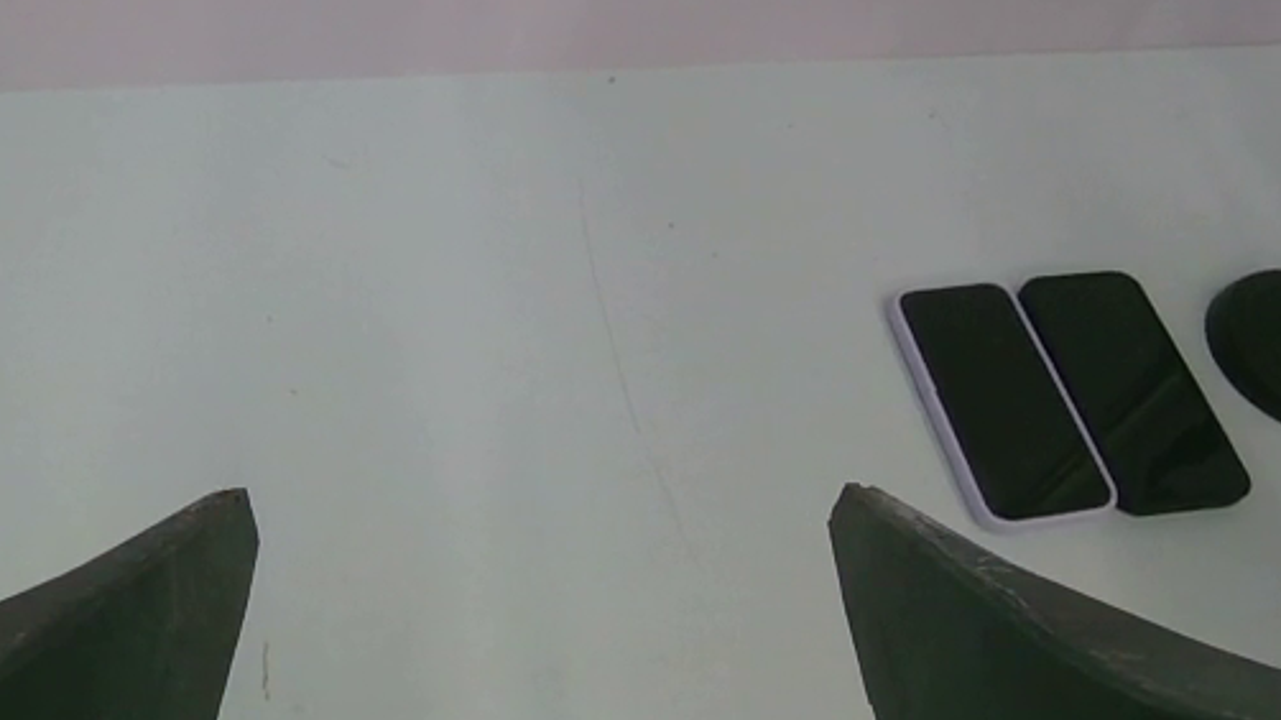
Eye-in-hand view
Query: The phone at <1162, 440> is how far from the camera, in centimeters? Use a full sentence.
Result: The phone at <1162, 440> is at a depth of 53 centimeters.
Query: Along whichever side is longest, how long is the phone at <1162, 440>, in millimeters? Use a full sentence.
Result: The longest visible dimension of the phone at <1162, 440> is 150 millimeters.
